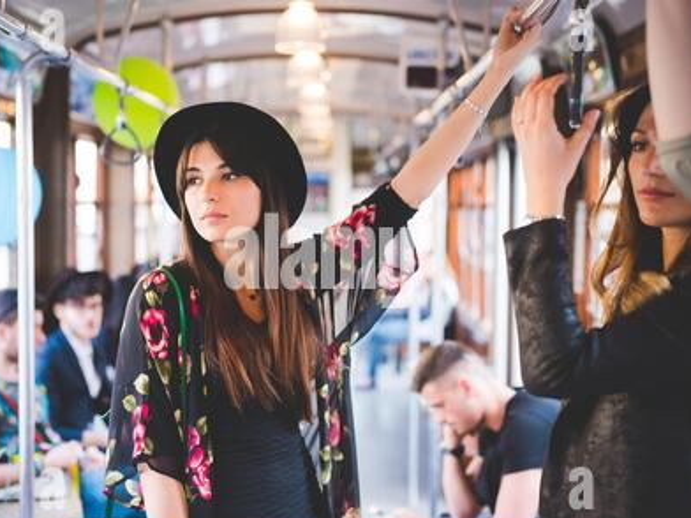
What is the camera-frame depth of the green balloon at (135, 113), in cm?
284.6
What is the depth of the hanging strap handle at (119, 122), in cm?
264.5
